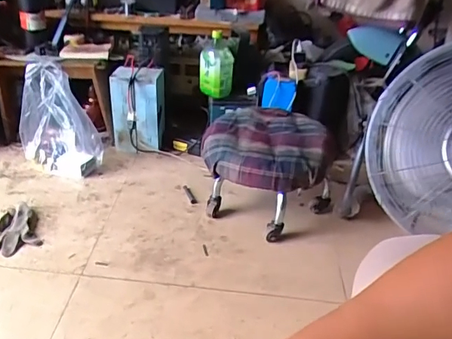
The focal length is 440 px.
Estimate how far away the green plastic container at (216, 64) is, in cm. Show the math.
Opposite edges: (216, 30), (216, 98)
Physical span ≈ 22.0 cm
Span in the image = 98 - 30 = 68 px
Depth = focal length · physical span / span in the image = 440 · 22.0 / 68 = 142.4 cm
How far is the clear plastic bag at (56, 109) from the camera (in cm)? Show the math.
Opposite edges: (27, 64), (86, 175)
Physical span ≈ 38.3 cm
Span in the image = √((86 - 27)² + (175 - 64)²) = 126 px
Depth = focal length · physical span / span in the image = 440 · 38.3 / 126 = 133.7 cm
